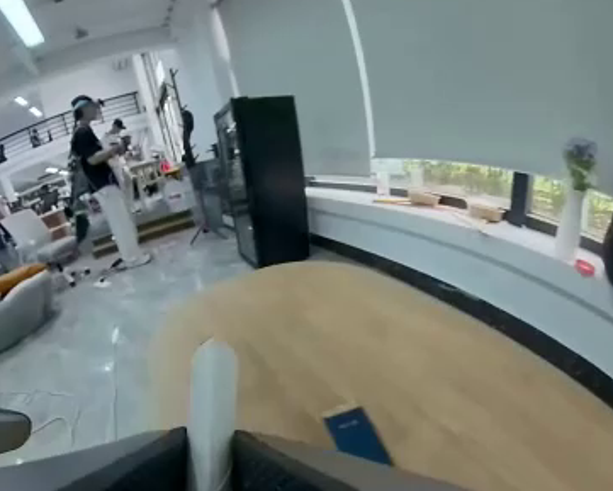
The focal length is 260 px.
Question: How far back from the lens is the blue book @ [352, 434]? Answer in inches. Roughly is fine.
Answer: The camera is 8 in from the blue book @ [352, 434].

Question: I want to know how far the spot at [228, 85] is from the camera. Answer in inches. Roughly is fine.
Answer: Estimated at 105 in.

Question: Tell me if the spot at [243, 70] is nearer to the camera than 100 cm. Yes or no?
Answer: no

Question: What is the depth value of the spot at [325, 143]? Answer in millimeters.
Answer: Estimated at 1982 mm.

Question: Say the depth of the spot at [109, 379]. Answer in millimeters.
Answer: 742 mm, roughly.

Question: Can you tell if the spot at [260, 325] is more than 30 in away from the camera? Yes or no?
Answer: no

